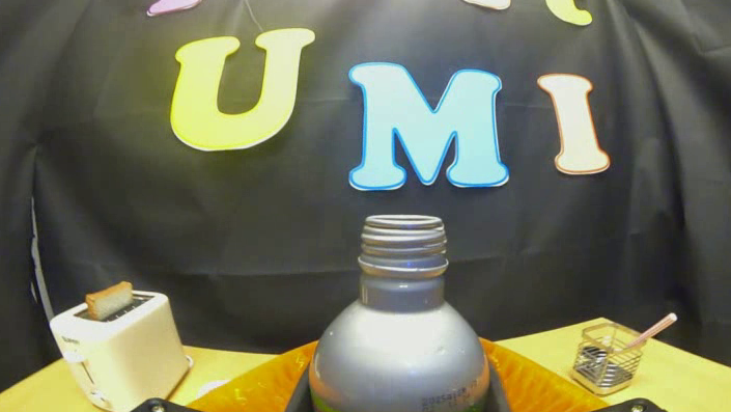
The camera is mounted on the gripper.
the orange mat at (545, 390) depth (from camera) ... 85 mm
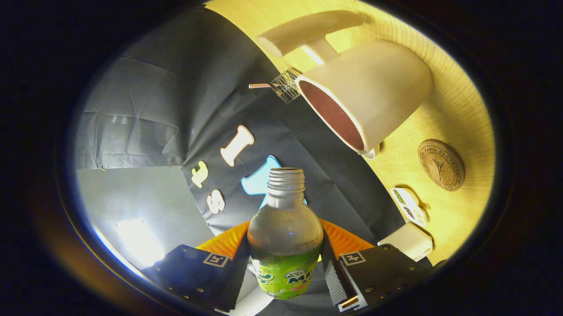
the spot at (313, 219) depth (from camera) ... 104 mm
